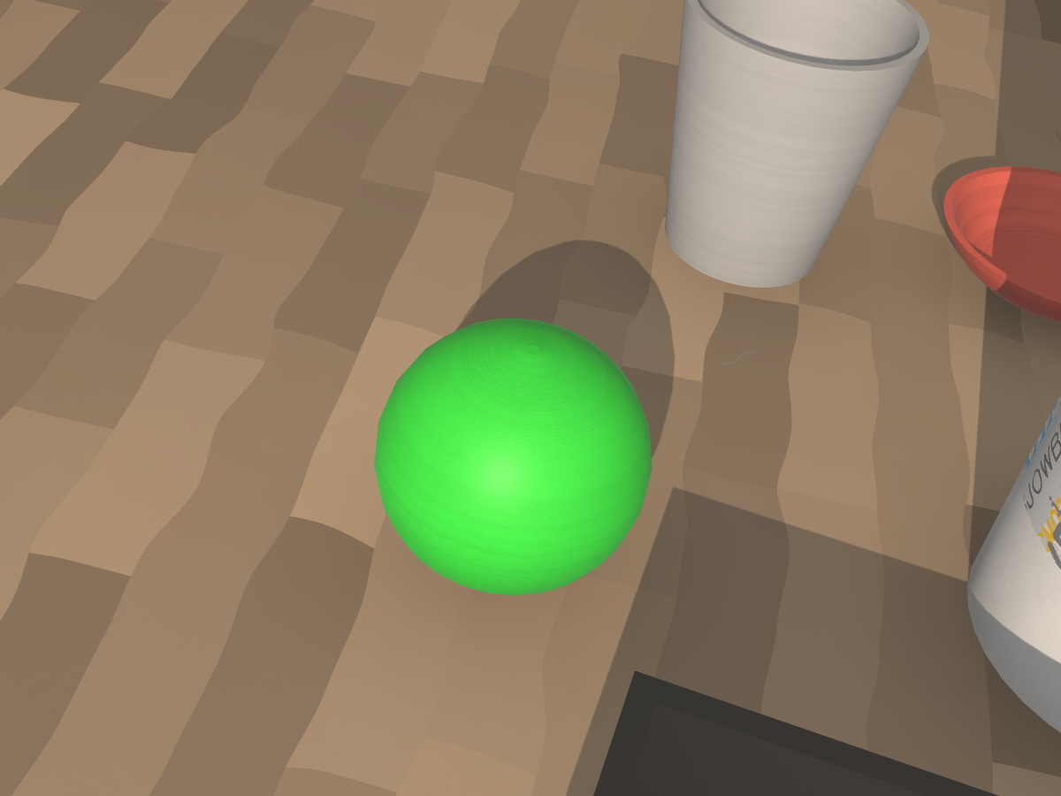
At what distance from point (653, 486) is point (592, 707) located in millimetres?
78

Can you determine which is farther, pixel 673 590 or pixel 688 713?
pixel 673 590

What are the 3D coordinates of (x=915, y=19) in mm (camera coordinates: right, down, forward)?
(119, -117, 429)

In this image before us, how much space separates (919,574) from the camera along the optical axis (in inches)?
14.63

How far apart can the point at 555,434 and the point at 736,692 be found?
82 mm

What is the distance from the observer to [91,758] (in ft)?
0.972

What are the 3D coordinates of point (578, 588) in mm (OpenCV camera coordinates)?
(12, 48, 351)

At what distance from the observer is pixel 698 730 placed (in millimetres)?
259

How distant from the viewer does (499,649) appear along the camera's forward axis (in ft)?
1.093

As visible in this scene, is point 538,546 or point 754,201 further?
point 754,201

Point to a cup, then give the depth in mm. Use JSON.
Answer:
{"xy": [779, 126], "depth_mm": 412}

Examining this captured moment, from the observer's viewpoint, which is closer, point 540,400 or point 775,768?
point 775,768

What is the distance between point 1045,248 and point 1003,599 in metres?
0.196

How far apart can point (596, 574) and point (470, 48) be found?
0.279 metres

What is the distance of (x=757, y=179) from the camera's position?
0.428 metres

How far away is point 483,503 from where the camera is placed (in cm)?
30.4

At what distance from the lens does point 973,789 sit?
0.831 feet

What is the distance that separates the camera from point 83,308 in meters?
0.406
